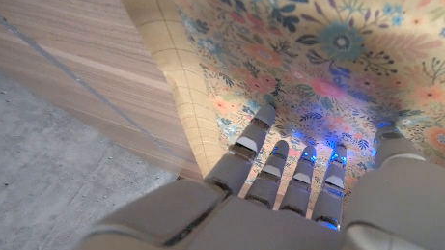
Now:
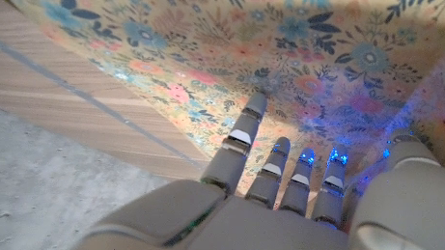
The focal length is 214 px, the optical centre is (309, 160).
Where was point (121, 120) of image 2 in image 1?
[72, 76]
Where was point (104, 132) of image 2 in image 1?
[56, 85]
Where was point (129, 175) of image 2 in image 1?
[86, 137]
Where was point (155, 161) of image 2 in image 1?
[115, 129]
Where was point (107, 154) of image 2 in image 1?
[63, 110]
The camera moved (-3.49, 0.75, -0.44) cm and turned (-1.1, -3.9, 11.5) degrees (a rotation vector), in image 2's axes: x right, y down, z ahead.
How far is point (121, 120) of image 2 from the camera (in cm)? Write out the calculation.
In image 1: (72, 76)
Lens distortion: small, but non-square pixels can throw off triangulation
Estimated depth ≈ 28.6 cm
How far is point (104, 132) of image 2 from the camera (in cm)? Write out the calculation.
In image 1: (56, 85)
Lens distortion: small, but non-square pixels can throw off triangulation
Estimated depth ≈ 34.3 cm
